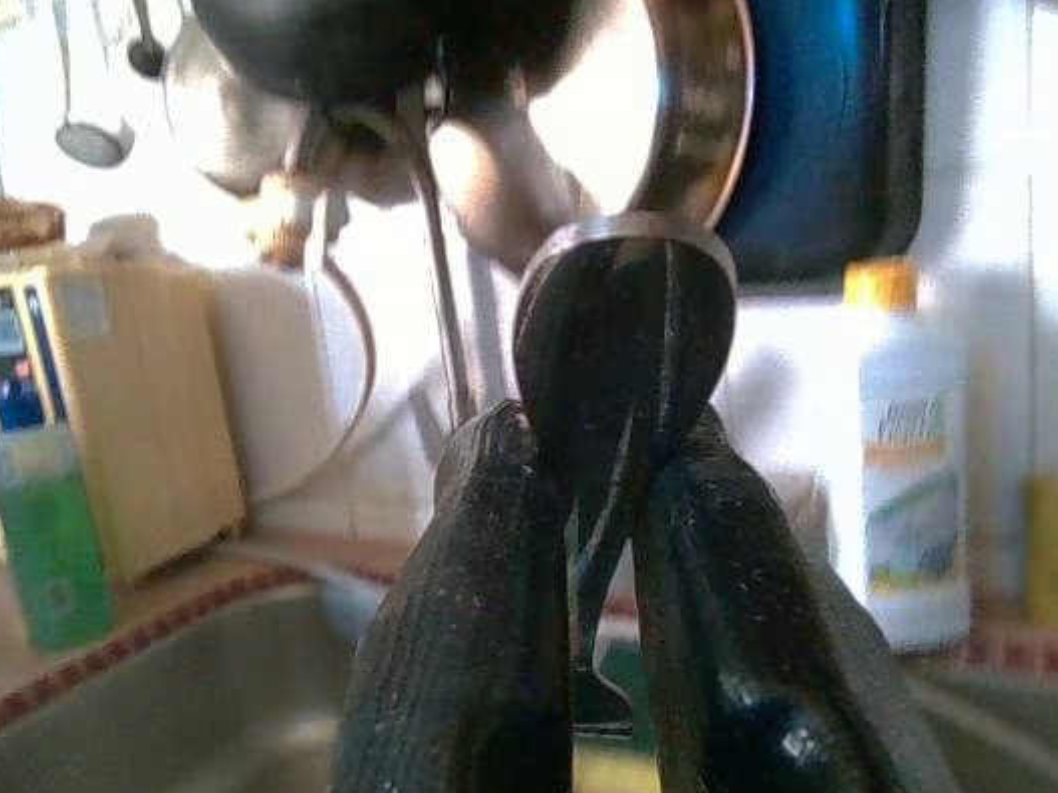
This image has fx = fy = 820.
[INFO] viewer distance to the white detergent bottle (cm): 44.9
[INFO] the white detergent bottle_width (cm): 6.9
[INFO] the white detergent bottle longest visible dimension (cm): 22.3
